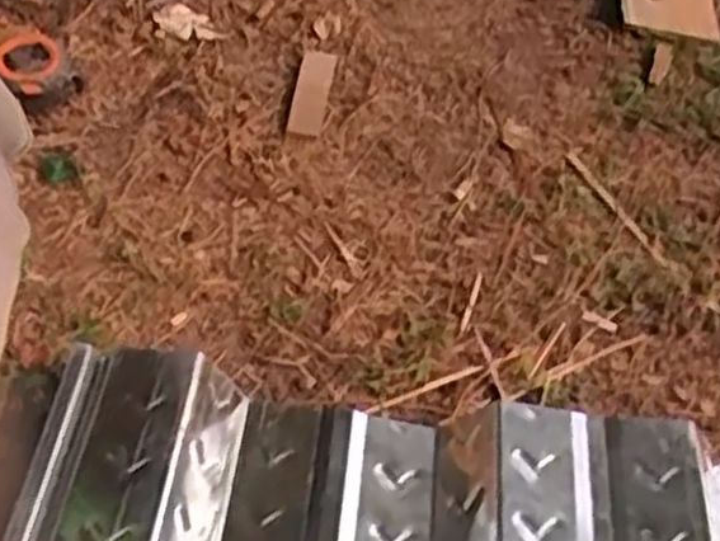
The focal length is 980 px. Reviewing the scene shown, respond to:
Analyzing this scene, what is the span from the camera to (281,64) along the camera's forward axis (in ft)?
2.93

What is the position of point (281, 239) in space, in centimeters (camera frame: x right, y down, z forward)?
(-6.3, -2.5, 78.9)

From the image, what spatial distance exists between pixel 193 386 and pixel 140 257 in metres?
0.16

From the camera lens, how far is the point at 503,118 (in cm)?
87.8

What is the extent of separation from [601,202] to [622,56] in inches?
7.56

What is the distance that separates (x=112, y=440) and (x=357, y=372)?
18.6 centimetres

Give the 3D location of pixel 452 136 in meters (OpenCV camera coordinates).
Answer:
(0.082, -0.119, 0.866)

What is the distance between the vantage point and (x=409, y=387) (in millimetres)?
718

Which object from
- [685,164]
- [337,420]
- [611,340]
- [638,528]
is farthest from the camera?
[685,164]

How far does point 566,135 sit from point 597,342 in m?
0.21

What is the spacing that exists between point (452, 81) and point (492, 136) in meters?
0.07

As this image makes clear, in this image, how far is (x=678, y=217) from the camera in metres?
0.84

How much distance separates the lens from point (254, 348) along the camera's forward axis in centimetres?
72.4

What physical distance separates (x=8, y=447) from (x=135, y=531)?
12.9 cm

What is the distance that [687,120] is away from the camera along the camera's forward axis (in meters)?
0.89

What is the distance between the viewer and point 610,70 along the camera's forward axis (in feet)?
3.01

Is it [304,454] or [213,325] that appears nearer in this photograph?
[304,454]

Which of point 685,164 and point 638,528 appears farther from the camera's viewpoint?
point 685,164

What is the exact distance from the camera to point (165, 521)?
1.930 ft

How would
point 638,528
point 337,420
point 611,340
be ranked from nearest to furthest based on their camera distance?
point 638,528 → point 337,420 → point 611,340

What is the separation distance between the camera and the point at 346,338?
74.1 centimetres

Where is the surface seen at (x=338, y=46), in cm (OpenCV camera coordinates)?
(-2.0, -20.9, 90.6)

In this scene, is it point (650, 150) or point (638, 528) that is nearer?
point (638, 528)
